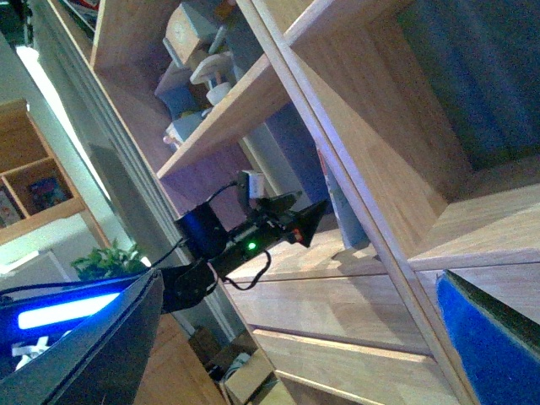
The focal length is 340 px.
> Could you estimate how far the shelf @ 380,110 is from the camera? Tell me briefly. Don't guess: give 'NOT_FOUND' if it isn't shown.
Looking through the camera, the shelf @ 380,110 is about 19.7 inches away.
